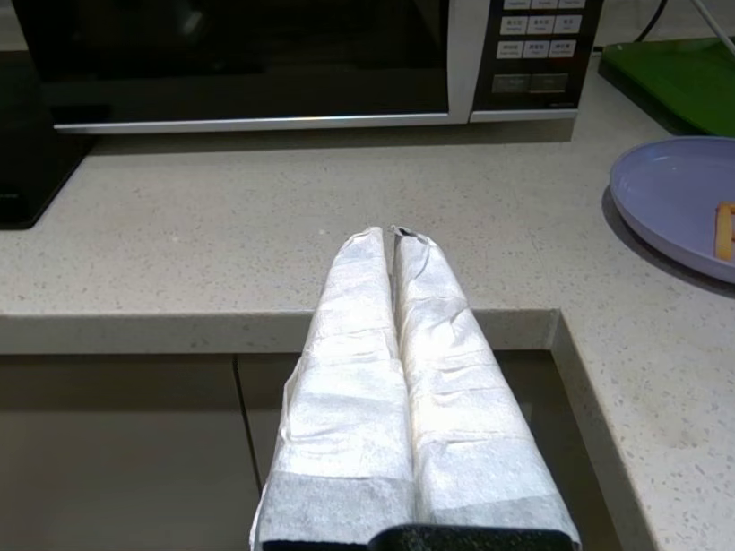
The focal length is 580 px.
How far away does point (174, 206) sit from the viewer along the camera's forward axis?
0.469 metres

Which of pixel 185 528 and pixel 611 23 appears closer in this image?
pixel 185 528

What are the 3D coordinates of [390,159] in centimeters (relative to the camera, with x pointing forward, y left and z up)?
(53.5, -2.0, 10.6)

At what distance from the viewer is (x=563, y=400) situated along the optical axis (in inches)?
16.46

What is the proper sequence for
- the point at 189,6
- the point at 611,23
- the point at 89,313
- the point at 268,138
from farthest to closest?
1. the point at 611,23
2. the point at 268,138
3. the point at 189,6
4. the point at 89,313

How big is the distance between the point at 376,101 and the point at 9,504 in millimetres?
537

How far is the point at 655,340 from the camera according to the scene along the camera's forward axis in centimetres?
36.3

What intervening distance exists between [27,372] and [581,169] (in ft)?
1.599

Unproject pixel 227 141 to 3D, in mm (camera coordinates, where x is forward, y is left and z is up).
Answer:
(560, 138, 132)

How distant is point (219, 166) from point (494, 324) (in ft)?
0.949

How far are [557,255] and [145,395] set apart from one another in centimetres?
33.0

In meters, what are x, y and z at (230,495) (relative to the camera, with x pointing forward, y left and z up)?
(0.539, 0.131, -0.209)

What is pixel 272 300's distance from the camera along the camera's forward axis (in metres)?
0.386

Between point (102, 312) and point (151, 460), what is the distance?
0.626ft

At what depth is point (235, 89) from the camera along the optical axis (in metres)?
0.508

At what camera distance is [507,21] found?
1.582 feet

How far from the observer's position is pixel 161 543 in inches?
23.87

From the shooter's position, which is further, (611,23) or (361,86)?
(611,23)

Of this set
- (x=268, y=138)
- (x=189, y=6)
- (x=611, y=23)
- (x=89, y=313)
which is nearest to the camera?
(x=89, y=313)

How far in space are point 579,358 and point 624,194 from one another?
17.2cm

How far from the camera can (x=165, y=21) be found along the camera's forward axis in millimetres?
467

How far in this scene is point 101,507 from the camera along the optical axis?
55.7 cm

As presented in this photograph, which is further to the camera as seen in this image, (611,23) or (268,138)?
(611,23)
